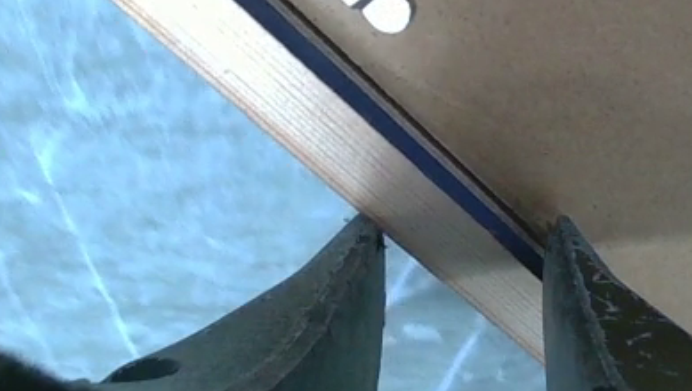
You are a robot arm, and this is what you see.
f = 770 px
How far does the spot at [445, 112] sit from the spot at [538, 239] (centimeters)? -> 3.4 centimetres
whether the spot at [164, 338] is farther from the viewer than the spot at [600, 233]
True or false? -> True
how far away is the spot at [607, 224] from the camera in this shot
Report lengths in centimeters. -> 14.8 centimetres
Measure the spot at [427, 361] to the spot at [164, 338], straight line. Report lengths in centimeters. -> 13.6 centimetres
Quick one: the spot at [134, 185] or the spot at [445, 112], which is farther out from the camera? -> The spot at [134, 185]
What's the depth of the spot at [538, 239] in this frame (centimeters)? -> 15.2 centimetres
I'd like the distance from the camera to the spot at [427, 361]. Report lengths in centimeters. -> 8.0 centimetres
What distance separates the spot at [600, 233] from the spot at [134, 185] (centimeters)? -> 9.9 centimetres
